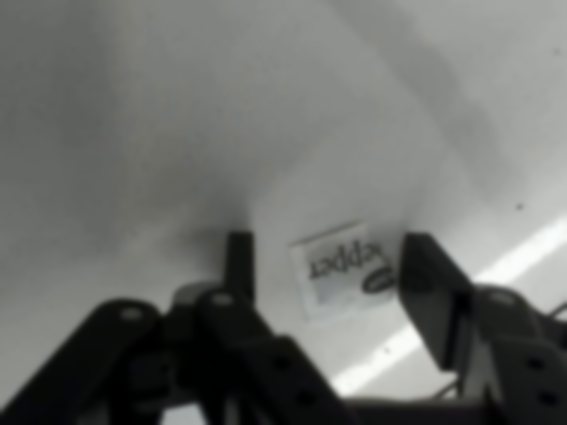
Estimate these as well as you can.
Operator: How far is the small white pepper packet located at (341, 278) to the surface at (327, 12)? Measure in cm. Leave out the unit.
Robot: 7.5
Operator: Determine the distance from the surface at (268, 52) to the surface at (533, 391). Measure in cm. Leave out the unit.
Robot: 10.6
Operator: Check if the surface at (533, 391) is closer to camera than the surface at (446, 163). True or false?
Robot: True
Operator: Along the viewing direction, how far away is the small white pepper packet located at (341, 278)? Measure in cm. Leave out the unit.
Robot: 17.4
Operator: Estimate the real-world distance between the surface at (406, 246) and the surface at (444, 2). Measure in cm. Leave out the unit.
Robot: 6.9
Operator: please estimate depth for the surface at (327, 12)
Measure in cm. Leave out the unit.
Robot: 16.1
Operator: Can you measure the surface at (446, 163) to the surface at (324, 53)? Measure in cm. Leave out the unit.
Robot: 4.7
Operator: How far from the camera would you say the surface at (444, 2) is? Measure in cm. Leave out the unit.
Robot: 16.6
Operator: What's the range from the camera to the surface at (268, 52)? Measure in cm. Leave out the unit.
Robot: 16.0
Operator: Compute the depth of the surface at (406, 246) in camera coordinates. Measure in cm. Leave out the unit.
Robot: 17.2
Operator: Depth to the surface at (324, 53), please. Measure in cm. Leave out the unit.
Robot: 16.3
